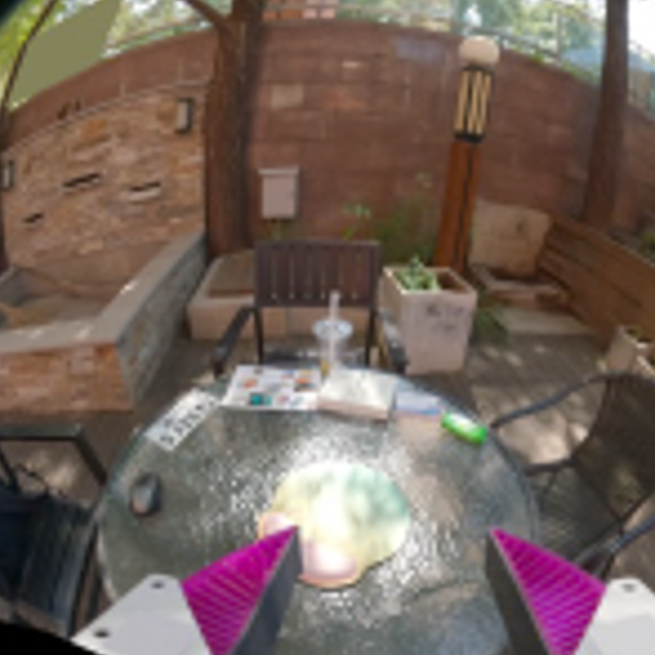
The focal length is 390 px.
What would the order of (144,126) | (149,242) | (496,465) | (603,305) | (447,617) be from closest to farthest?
(447,617) < (496,465) < (603,305) < (144,126) < (149,242)

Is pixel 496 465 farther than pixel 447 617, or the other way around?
pixel 496 465

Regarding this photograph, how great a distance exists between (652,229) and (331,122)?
3.695 meters

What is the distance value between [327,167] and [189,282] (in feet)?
5.225

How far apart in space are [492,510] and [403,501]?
0.155 metres

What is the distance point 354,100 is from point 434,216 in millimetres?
1394

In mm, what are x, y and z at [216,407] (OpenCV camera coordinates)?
(-243, 162, 802)

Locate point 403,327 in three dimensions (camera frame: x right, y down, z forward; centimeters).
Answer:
(39.6, -0.5, 203.9)

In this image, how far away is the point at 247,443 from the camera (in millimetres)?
711

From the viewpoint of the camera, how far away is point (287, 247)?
58.18 inches

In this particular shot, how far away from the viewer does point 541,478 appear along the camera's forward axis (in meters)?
1.138

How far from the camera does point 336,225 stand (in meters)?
3.642

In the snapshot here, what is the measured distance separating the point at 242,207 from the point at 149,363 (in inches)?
72.66

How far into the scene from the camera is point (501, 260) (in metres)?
3.635

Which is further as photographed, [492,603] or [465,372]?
[465,372]

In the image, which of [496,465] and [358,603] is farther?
[496,465]

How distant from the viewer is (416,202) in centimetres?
340.3

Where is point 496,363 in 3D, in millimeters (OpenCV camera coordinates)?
(1091, 210, 2359)

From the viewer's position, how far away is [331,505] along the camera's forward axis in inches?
22.80

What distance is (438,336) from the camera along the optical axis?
6.928 ft

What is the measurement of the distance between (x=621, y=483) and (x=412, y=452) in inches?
29.89

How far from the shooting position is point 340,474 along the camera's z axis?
0.641 meters

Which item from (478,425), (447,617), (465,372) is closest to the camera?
(447,617)
